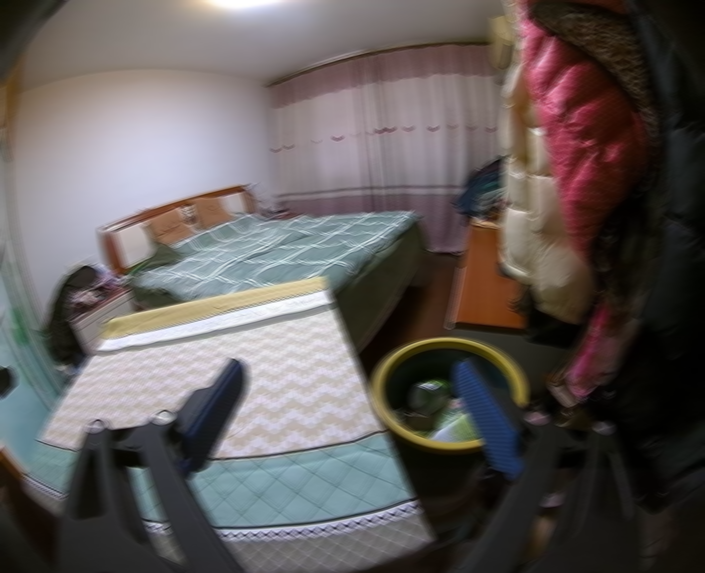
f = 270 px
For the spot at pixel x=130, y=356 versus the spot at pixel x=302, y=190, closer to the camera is the spot at pixel x=130, y=356.
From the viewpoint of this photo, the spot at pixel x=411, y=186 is 2.90 metres away.
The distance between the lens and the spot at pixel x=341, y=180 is 3.22 metres.
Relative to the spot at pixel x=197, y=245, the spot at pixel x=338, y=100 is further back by 0.68 metres.
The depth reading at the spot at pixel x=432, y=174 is 2.74 metres.
